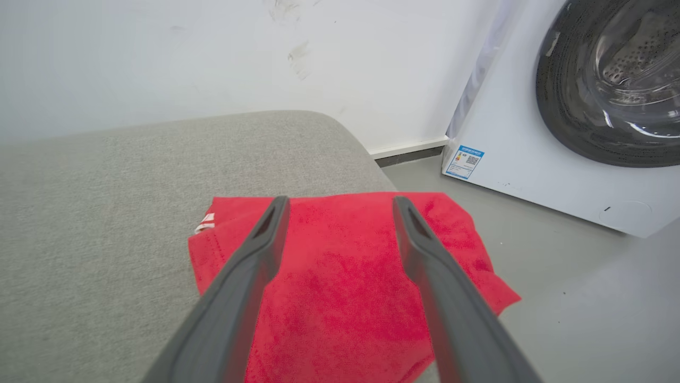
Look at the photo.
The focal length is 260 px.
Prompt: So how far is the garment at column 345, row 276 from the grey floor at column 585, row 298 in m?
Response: 0.698

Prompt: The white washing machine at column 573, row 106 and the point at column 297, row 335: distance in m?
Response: 0.730

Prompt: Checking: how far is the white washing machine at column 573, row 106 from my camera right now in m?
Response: 0.554

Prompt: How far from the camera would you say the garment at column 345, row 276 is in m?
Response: 0.172

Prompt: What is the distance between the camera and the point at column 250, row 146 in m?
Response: 0.308

